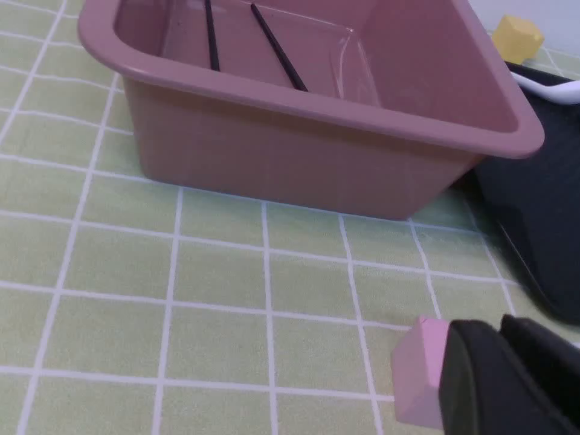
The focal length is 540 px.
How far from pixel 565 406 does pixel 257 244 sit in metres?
0.212

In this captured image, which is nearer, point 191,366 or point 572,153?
point 191,366

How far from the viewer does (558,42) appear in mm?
616

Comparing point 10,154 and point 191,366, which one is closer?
point 191,366

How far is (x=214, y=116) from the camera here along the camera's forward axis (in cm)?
24.8

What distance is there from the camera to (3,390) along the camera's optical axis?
0.669 feet

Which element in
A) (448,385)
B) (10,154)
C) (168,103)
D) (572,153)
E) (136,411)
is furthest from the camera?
(572,153)

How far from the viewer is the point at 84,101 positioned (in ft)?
1.090

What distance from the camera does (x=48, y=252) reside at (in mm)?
251

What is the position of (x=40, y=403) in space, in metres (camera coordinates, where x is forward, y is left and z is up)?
(0.205, 0.094, -0.070)

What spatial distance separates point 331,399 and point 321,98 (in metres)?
0.132

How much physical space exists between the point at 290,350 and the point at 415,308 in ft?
0.261

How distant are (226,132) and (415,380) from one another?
5.53 inches

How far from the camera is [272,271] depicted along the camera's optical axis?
28.1 centimetres

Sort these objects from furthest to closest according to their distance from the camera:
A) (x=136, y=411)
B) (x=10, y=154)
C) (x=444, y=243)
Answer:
(x=444, y=243) > (x=10, y=154) > (x=136, y=411)

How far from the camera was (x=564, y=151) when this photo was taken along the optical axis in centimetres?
45.5

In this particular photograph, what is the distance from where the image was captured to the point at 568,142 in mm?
467

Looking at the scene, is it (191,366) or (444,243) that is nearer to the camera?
(191,366)

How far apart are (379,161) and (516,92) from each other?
9.0cm

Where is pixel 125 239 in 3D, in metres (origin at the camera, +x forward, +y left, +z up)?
(0.268, 0.081, -0.011)

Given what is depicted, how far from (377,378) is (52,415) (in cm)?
14.0

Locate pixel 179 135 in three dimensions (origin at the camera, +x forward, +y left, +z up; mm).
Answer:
(262, 53, 40)

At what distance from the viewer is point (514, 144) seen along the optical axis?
25.9 cm
